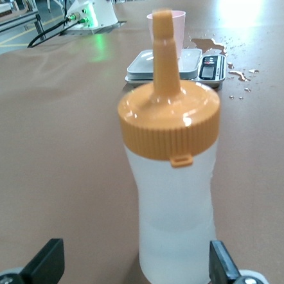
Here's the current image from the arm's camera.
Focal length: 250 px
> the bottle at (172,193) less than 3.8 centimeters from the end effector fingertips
No.
